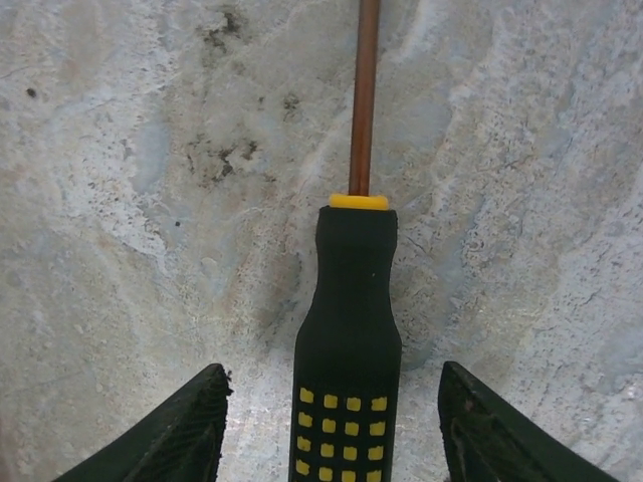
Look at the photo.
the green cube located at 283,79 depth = Not found
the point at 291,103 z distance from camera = 4 in
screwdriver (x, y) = 347,331
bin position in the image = Not in the image
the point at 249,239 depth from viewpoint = 4 in
